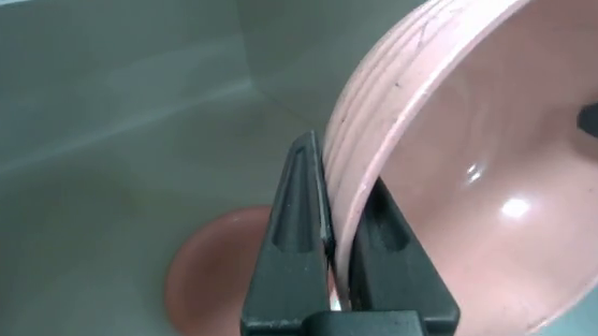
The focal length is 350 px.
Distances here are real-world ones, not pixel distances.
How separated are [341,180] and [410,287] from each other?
0.030 metres

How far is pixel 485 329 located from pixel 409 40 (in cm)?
12.8

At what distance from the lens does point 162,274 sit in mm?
374

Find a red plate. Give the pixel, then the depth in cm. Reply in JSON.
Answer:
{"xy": [210, 281], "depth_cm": 34.7}

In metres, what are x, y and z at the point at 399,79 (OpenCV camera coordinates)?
(0.024, -0.021, 0.082)

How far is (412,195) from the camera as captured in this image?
16.0cm

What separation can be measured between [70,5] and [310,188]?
1.923ft

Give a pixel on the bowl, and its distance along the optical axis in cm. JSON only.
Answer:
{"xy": [473, 170], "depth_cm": 16.6}

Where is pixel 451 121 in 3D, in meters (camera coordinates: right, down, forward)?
(0.066, -0.020, 0.151)

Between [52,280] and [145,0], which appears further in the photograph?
[145,0]

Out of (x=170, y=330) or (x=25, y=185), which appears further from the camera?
(x=25, y=185)

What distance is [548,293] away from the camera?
15.2cm

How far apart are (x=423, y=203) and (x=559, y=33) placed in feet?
0.278

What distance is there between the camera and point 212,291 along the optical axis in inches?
13.32

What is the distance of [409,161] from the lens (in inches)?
5.99

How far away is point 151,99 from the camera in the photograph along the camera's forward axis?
0.656 meters

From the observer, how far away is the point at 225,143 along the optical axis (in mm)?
576

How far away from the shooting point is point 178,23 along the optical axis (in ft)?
1.999

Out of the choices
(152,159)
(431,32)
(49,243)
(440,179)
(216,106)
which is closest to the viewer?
(431,32)
